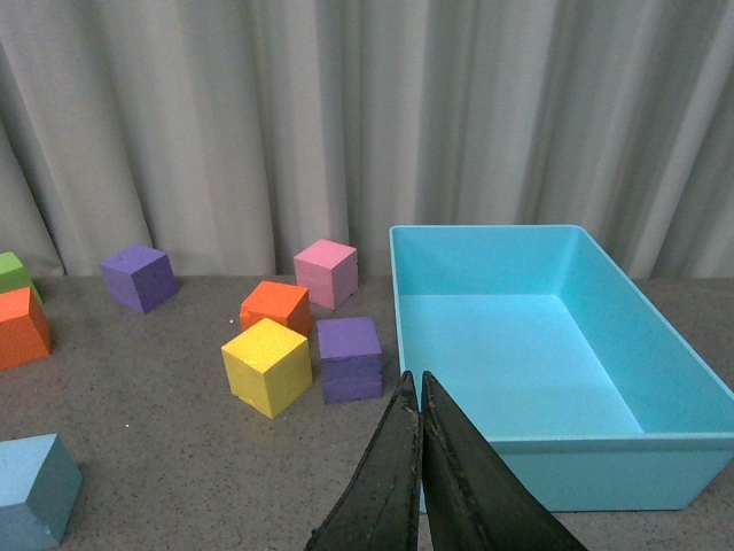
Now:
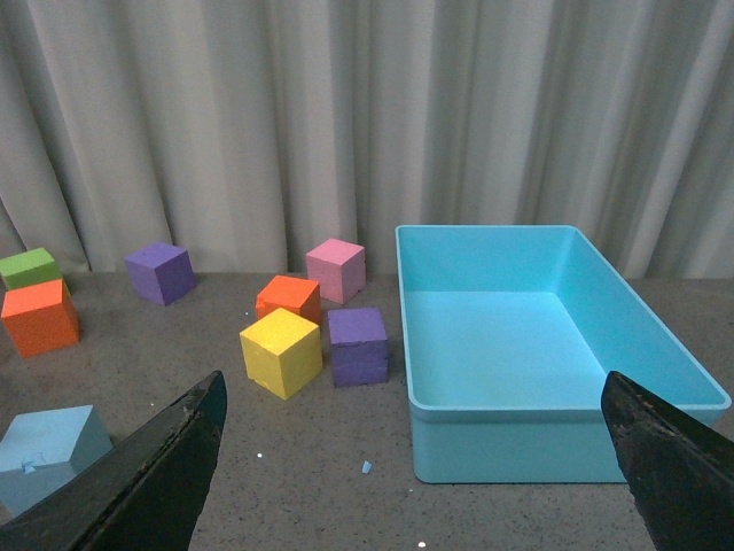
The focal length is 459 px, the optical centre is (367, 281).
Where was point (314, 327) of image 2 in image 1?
[302, 340]
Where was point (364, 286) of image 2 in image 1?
[356, 289]
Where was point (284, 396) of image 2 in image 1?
[271, 414]
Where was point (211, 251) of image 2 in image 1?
[194, 254]
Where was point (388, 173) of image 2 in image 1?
[381, 170]
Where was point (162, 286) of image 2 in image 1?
[140, 292]
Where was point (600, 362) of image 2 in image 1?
[608, 372]
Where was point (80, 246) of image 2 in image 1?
[54, 249]
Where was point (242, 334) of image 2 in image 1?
[224, 349]
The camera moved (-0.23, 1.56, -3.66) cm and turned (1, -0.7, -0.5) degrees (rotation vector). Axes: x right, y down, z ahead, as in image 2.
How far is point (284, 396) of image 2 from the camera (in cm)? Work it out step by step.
In image 1: (271, 414)
Lens distortion: small
Corrected for the turn = (271, 414) rotated by (-1, 0.7, 0.5) degrees = (275, 422)
Shift in y = 422 - 396 = 26 px
Pixels from centre = 422 - 281 = 141 px
Depth = (focal length * move down - pixels from centre * move ahead) / shift = (459 * 1.56 - 141 * (-3.66)) / 26 = (716.04 - (-516.06)) / 26 = 1232.1 / 26 = 47.4 cm
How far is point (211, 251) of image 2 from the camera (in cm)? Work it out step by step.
In image 1: (194, 254)
Lens distortion: small
Corrected for the turn = (194, 254) rotated by (-1, 0.7, 0.5) degrees = (201, 261)
Shift in x = 201 - 211 = -10 px
Pixels from centre = 201 - 367 = -166 px
Depth = (focal length * move right - pixels from centre * move ahead) / shift = (459 * (-0.23) - (-166) * (-3.66)) / (-10) = (-105.57 - 607.56) / (-10) = -713.13 / (-10) = 71.3 cm
